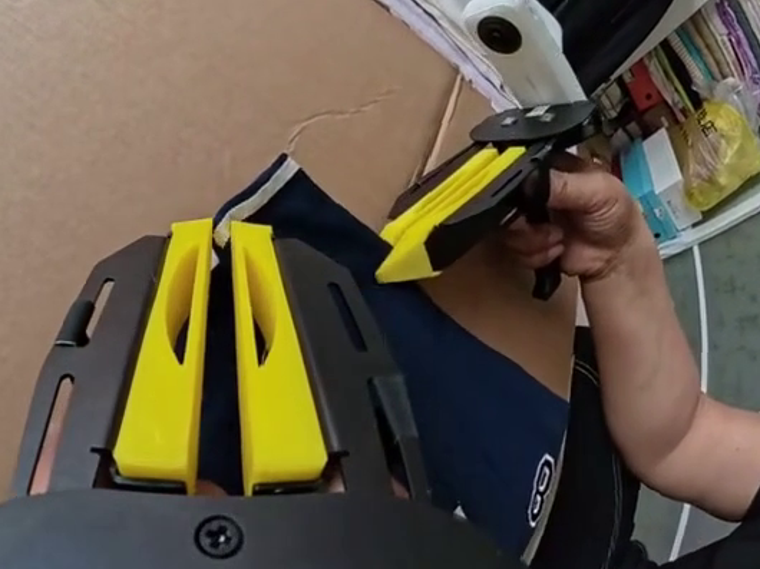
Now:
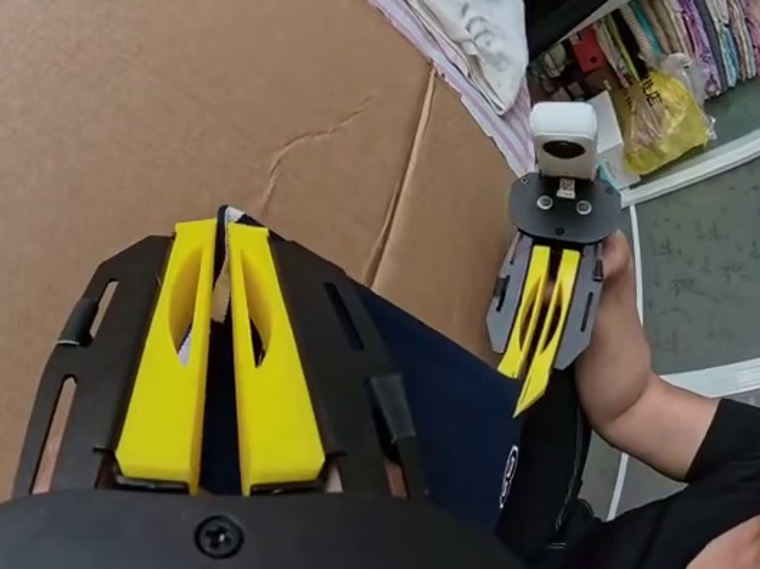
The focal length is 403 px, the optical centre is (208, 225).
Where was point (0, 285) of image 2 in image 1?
[45, 198]
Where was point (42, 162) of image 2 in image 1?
[93, 112]
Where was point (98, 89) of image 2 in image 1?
[144, 65]
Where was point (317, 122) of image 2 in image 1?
[338, 105]
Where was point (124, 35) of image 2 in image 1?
[169, 28]
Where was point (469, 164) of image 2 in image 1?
hidden
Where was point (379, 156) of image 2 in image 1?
[400, 140]
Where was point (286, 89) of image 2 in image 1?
[309, 77]
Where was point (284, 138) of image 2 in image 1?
[305, 113]
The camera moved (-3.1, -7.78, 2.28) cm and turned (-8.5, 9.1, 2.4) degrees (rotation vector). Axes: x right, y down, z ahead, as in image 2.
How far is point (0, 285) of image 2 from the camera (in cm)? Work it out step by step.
In image 1: (45, 198)
Lens distortion: too large to triangulate
Depth: about 19.4 cm
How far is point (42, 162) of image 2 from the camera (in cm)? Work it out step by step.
In image 1: (93, 112)
Lens distortion: too large to triangulate
Depth: about 21.9 cm
